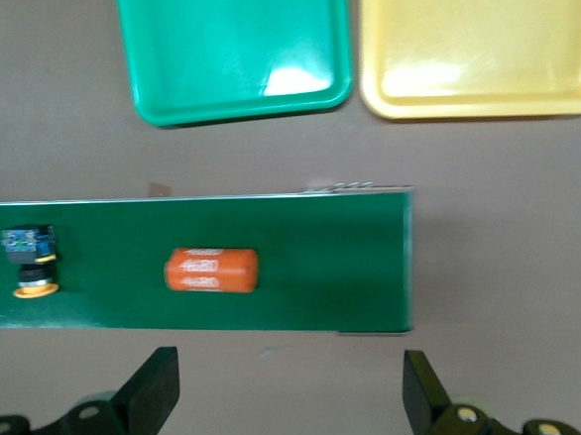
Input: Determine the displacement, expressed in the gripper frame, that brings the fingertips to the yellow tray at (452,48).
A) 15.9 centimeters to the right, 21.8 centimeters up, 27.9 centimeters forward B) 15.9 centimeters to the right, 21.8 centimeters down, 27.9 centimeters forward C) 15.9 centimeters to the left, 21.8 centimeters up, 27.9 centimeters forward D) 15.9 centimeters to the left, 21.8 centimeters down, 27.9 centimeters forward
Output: A
